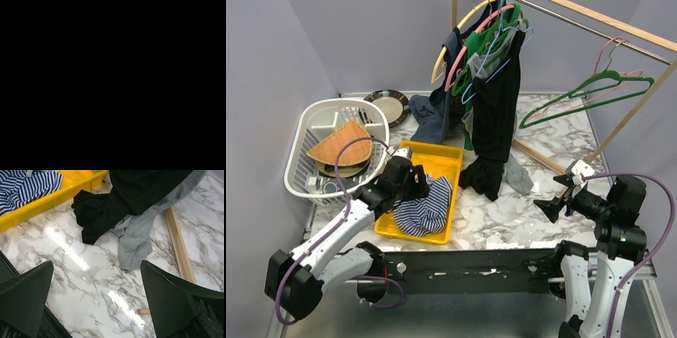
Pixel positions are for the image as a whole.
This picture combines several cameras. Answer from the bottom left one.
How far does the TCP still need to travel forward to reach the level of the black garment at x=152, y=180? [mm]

~262 mm

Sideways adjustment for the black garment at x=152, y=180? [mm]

Right: 126 mm

